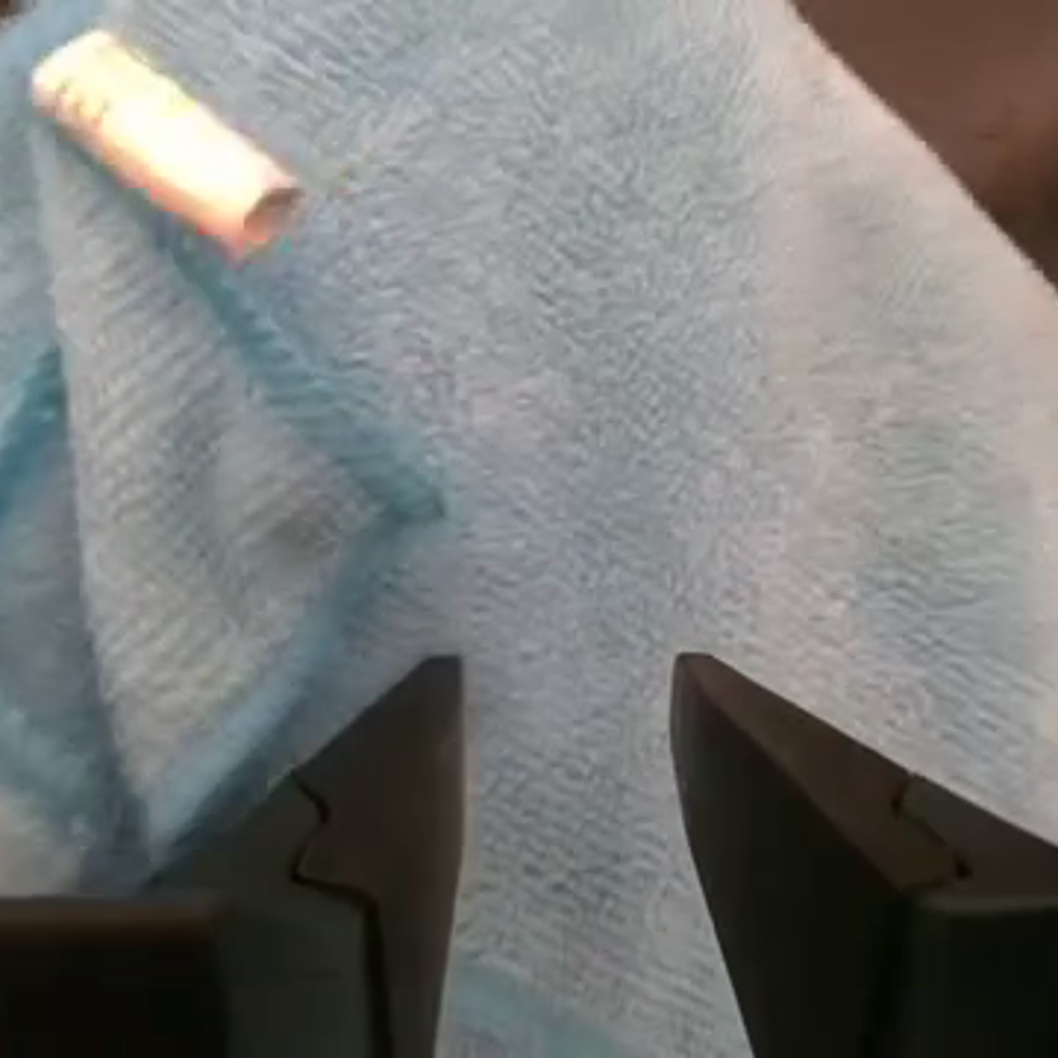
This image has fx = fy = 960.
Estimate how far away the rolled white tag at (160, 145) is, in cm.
9.7
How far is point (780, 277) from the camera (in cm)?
13.6
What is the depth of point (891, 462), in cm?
13.5
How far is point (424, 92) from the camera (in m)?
0.120
